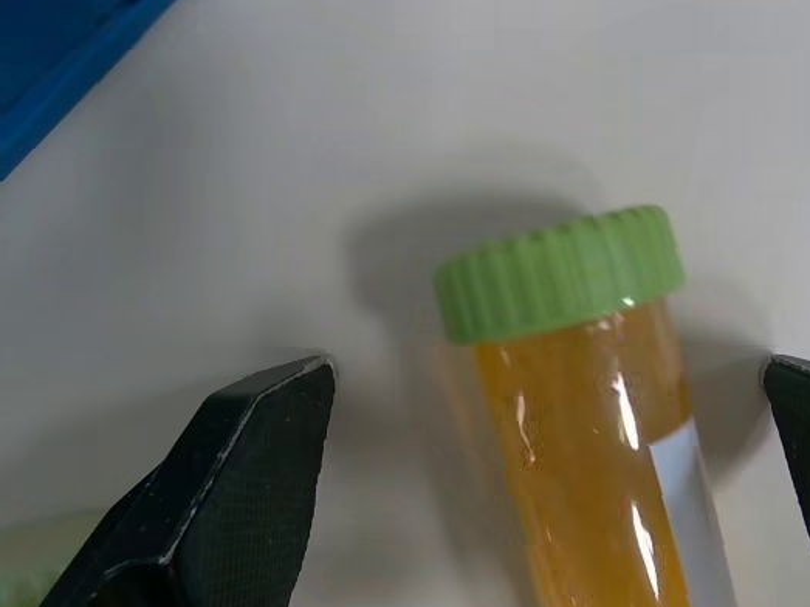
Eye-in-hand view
1. Please work out how wide the green cap is. Measure in millimetres. No need to be exact. Number only.
13
2. Tell me how long the green cap is, end to end. Measure in millimetres. No need to be exact. Number only.
35
3. Camera-to-loose yellow test tube range in millimetres? No need to be exact. Number only.
83
